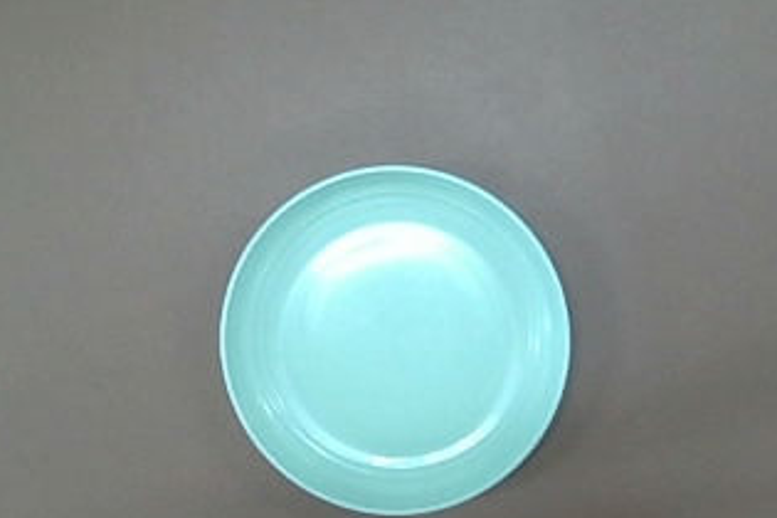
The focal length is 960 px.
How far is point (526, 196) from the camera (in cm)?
55.1
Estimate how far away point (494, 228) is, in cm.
53.9
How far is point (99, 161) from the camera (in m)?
0.563
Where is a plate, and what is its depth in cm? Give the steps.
Location: (395, 314)
Edges: (220, 340), (568, 340)
Span in pixels = 568 - 220 = 348 px
True span ≈ 19.7 cm
Depth = focal length · true span / span in pixels = 960 · 19.7 / 348 = 54.3 cm
